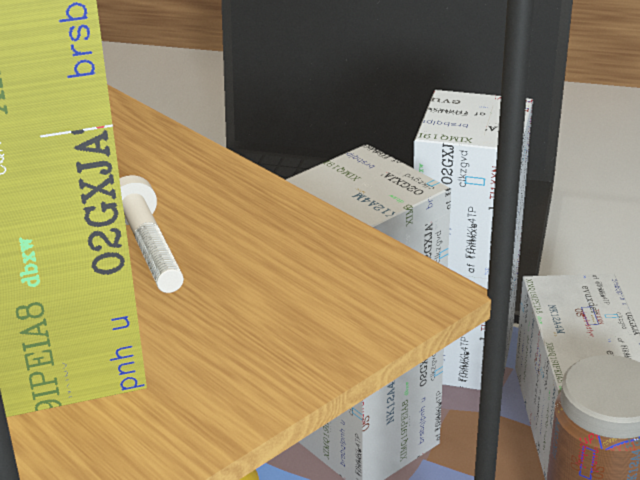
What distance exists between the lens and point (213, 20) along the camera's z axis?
132.1cm

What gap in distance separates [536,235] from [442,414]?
0.754 ft

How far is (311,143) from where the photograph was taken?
3.601 feet

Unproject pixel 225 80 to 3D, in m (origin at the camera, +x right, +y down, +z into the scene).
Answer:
(-0.088, -0.148, 1.091)

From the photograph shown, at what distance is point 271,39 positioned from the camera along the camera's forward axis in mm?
1062

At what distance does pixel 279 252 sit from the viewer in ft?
1.776

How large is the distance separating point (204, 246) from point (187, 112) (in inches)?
26.96

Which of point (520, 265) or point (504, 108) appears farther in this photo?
point (520, 265)

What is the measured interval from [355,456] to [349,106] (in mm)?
419

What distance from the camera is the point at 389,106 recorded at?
1.062 meters

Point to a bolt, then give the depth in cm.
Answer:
(149, 232), 52.6 cm

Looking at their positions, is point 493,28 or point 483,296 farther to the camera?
point 493,28

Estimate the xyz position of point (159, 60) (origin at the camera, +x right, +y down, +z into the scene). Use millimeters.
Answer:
(-180, -202, 1323)

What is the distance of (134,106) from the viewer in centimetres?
67.0

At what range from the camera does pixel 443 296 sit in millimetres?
510

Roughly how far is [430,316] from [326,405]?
0.070 metres

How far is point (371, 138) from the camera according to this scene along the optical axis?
3.544 ft

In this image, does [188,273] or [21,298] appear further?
[188,273]
